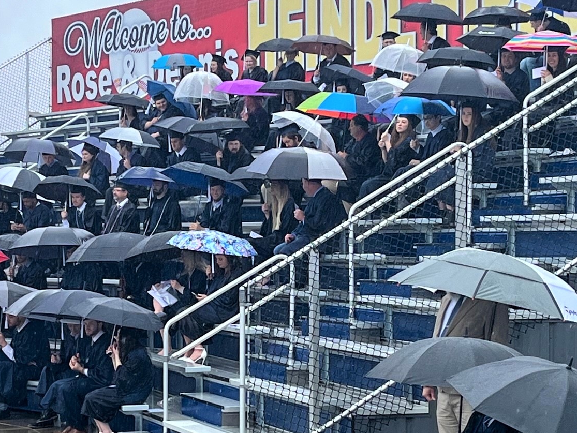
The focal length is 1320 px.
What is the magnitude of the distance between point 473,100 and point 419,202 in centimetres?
308

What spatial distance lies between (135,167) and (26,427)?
339 centimetres

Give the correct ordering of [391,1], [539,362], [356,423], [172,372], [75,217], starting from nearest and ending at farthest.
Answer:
[539,362] < [356,423] < [172,372] < [75,217] < [391,1]

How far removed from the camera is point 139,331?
42.2ft

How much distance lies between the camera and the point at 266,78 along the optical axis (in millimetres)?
18318

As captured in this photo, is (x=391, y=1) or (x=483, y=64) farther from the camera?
(x=391, y=1)

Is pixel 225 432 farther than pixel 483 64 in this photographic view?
No

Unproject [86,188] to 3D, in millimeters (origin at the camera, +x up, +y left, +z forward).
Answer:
(343, 2478, 16203)

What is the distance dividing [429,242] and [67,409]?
4313mm

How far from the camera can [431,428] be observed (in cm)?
992

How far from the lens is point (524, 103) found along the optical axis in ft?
40.7

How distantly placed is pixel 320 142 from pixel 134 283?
2.46 m

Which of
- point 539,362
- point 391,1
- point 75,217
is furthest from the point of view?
point 391,1

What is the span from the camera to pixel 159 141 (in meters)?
17.1

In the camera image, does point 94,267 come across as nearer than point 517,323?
No

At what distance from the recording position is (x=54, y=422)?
1388 centimetres

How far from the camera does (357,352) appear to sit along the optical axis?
33.4ft

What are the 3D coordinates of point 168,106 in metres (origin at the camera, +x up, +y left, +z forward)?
(1.55, 1.69, 18.70)

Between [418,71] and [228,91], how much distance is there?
273 centimetres

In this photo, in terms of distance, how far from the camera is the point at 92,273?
1423 centimetres

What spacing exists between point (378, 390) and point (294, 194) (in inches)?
184

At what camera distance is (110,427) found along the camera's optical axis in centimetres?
1254

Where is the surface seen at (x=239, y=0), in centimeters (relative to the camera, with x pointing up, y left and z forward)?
(392, 90, 2415)
